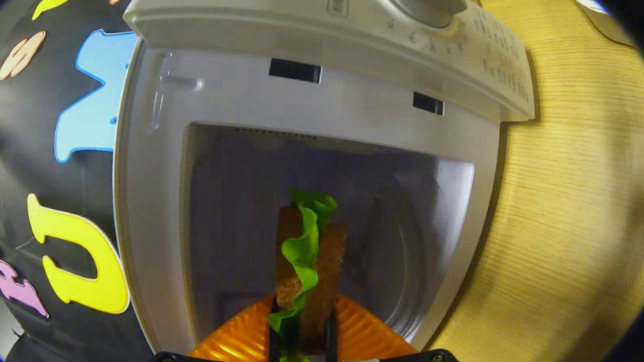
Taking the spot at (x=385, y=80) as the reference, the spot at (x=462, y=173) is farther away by 4.3 centimetres.
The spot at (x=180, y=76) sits 8.0 centimetres from the camera.
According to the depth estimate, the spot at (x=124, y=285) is 35.3 centimetres from the camera.
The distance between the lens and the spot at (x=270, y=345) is 7.6 centimetres.
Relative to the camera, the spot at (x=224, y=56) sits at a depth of 8.5 centimetres.
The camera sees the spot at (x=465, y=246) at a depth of 16.3 centimetres.
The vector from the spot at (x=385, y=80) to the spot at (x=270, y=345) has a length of 14.4 centimetres.
